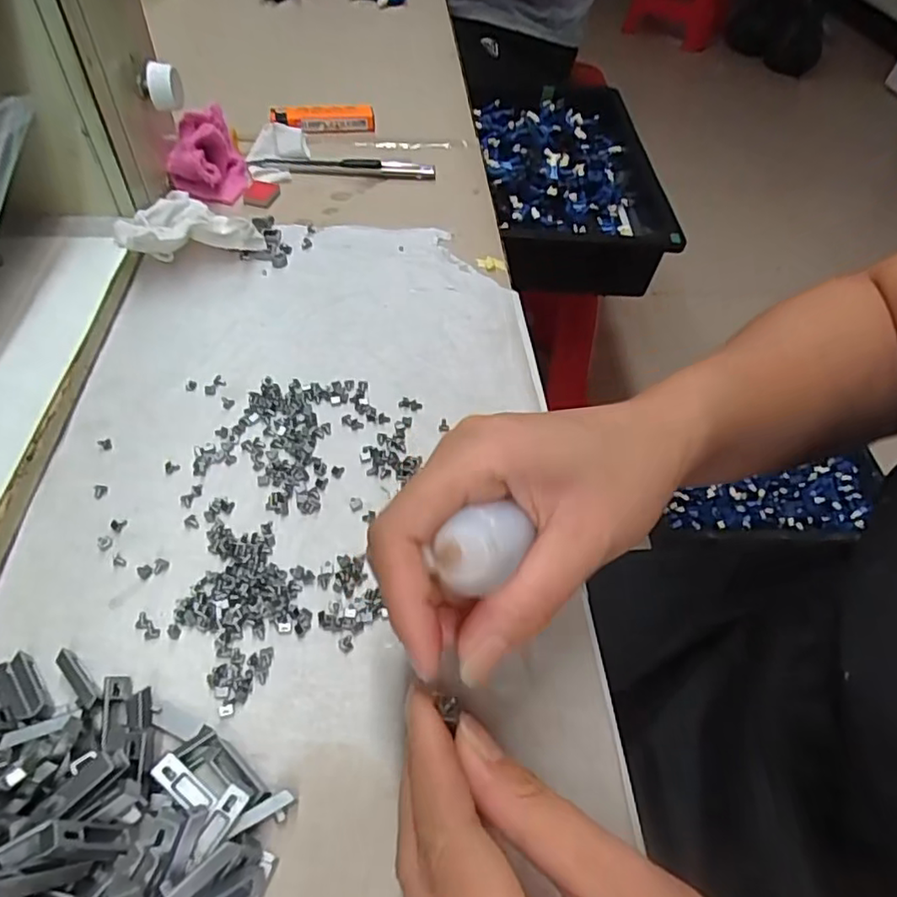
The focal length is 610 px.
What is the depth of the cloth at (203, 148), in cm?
40.2
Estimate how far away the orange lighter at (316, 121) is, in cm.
47.6
